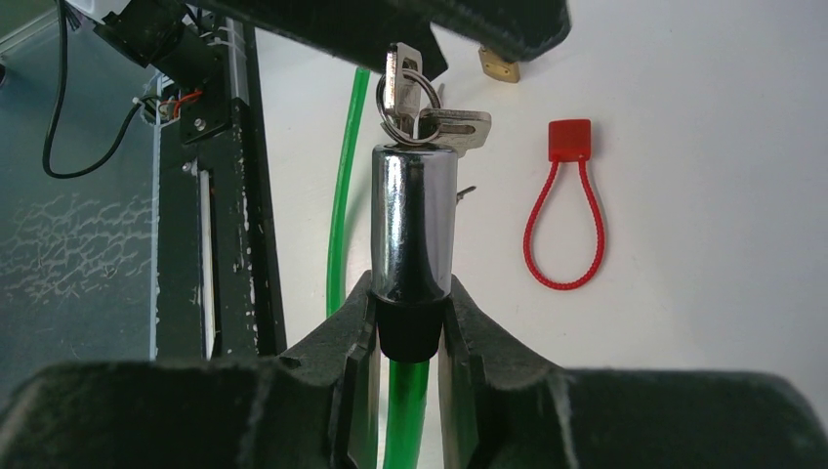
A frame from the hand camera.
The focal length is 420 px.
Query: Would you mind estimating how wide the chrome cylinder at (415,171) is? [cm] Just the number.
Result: 2.0
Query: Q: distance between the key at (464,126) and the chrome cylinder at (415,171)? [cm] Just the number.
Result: 1.8
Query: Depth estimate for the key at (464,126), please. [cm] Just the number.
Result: 10.3
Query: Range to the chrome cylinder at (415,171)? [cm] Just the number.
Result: 9.6
